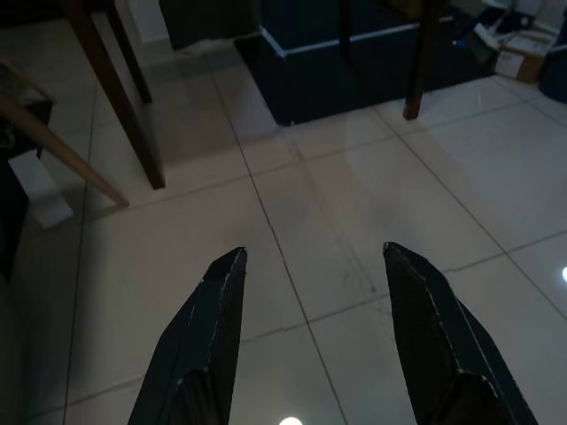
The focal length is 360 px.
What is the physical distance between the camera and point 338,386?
0.71m

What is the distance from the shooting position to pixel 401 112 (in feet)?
4.22

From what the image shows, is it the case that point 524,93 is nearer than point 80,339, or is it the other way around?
point 80,339

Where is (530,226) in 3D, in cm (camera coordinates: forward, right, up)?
(92.9, 63.3, -4.1)

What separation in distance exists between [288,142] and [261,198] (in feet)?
0.86

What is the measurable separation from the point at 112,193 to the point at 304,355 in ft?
2.22

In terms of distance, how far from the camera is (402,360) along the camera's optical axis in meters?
0.09

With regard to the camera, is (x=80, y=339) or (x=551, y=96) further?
(x=551, y=96)

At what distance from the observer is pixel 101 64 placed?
0.82 m

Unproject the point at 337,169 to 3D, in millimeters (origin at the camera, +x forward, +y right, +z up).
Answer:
(1113, 157, 126)

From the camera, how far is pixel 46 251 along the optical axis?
0.98 m

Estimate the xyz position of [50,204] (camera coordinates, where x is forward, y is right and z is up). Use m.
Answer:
(1.050, -0.686, 0.016)

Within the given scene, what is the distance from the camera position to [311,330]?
2.602ft

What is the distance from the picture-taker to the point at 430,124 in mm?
1231

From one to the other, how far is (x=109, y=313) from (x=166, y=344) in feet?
2.95

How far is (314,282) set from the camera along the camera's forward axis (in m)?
0.87

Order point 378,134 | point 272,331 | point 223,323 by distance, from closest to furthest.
1. point 223,323
2. point 272,331
3. point 378,134

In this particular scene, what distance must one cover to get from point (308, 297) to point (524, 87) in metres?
1.18

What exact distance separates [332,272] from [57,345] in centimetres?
65.8

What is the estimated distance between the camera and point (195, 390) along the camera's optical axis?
2.62 inches

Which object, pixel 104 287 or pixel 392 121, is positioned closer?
pixel 104 287

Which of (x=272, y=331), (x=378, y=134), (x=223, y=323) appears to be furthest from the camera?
(x=378, y=134)

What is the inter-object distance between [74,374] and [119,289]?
20.2 centimetres
